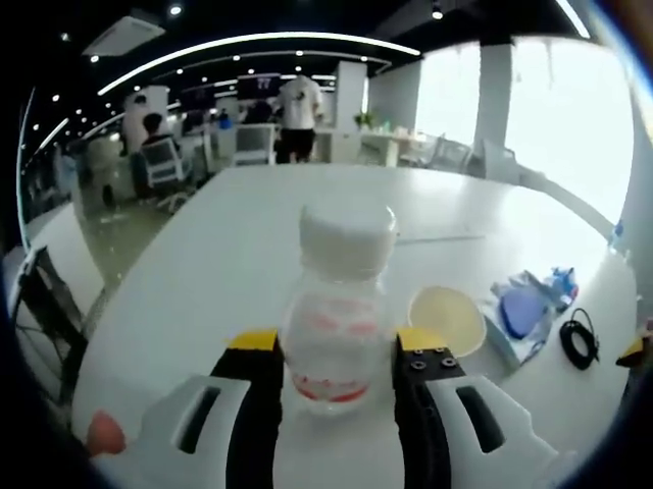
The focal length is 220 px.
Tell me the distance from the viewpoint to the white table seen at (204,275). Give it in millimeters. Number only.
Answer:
275
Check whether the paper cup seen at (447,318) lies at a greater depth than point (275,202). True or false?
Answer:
False
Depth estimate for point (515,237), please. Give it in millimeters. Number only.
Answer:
438
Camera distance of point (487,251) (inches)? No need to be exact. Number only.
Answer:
15
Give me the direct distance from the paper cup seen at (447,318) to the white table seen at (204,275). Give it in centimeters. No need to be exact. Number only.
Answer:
31
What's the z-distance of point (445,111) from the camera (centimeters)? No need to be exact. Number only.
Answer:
296
